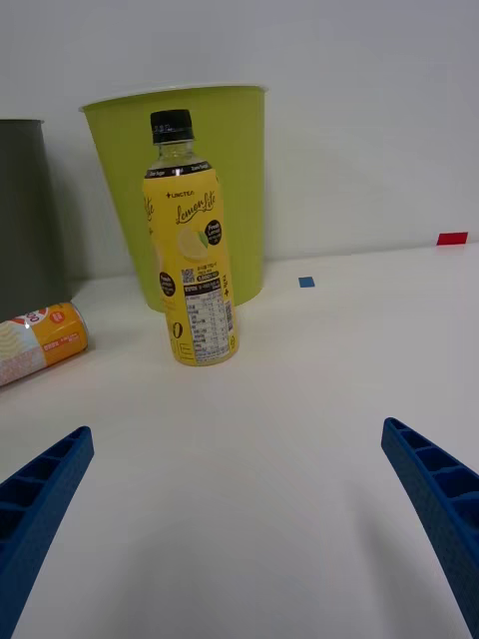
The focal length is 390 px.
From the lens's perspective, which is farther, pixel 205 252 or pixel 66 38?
pixel 66 38

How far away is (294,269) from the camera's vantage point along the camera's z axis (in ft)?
1.881

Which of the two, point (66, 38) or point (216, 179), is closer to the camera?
point (216, 179)

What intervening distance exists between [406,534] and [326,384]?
0.132 meters

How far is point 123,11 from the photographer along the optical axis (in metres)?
0.470

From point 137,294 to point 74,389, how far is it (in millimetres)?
226

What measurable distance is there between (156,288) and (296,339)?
179 millimetres

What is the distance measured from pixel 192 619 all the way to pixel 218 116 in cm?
37.7

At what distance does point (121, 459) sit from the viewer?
25.8 cm

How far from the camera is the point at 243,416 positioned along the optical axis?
0.286 meters

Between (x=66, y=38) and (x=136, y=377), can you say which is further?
(x=66, y=38)

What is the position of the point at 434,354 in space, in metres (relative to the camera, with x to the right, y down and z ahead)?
(0.168, 0.030, 0.333)

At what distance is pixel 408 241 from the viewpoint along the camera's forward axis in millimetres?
606

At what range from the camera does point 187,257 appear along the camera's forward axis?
0.306 m

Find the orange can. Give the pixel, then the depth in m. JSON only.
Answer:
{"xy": [39, 341], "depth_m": 0.356}

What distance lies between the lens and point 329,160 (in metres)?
0.551

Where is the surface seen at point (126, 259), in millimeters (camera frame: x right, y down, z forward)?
(-176, -96, 615)

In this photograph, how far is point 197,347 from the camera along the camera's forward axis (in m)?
0.343
